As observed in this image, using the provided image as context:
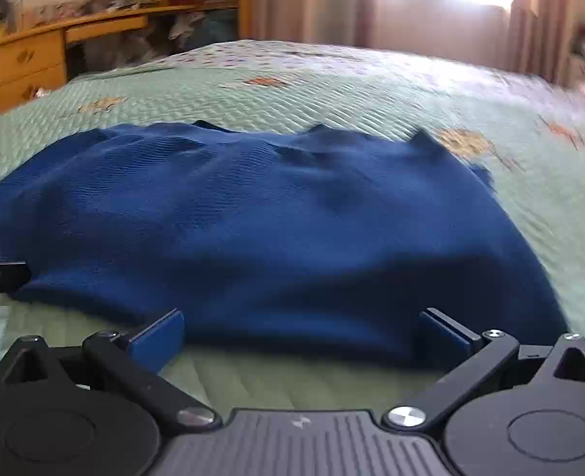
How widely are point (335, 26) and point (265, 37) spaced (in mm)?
459

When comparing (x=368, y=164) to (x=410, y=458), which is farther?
(x=368, y=164)

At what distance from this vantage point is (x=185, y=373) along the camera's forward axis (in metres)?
0.158

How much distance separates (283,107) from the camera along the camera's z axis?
52.9 cm

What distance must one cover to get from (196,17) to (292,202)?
2236 mm

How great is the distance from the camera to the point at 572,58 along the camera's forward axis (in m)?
1.481

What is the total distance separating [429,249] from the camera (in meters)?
0.200

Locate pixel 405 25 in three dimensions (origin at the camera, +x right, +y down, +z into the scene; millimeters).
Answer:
(719, -1363, 1949)

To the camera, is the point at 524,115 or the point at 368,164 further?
the point at 524,115

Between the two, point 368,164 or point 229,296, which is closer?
point 229,296

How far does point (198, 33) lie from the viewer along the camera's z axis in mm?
1971

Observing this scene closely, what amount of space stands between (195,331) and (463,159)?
35.1cm

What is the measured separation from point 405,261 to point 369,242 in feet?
0.094

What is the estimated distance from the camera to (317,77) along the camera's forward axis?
755 millimetres

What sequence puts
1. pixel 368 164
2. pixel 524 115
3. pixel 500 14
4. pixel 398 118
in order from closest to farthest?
pixel 368 164, pixel 398 118, pixel 524 115, pixel 500 14

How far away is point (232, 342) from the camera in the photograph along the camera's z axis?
17.3 centimetres

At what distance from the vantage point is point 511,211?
286 millimetres

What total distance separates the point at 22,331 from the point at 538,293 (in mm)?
300

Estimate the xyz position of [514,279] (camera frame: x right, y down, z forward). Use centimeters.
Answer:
(12.5, 2.4, 17.5)

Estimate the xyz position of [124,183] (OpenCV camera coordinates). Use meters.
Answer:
(-0.141, -0.045, 0.277)

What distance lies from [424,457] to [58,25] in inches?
67.66

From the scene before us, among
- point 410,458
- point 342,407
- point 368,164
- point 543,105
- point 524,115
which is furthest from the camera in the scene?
point 543,105

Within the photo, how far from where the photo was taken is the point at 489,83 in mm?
920
